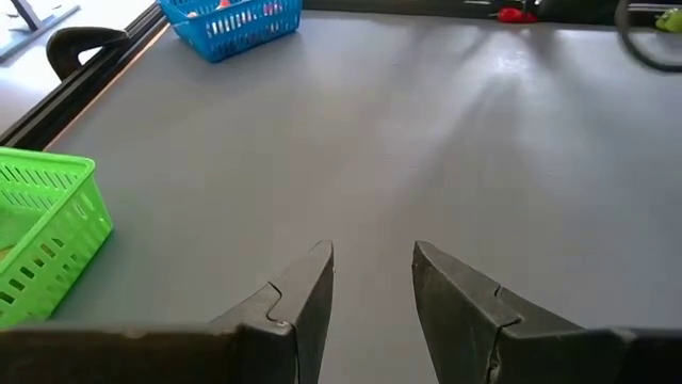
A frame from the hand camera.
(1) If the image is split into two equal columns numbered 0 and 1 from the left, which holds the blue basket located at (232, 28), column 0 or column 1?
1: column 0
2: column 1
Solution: 1
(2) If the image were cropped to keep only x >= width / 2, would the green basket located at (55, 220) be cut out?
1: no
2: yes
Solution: 2
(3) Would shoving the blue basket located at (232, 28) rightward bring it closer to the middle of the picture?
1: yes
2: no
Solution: 1
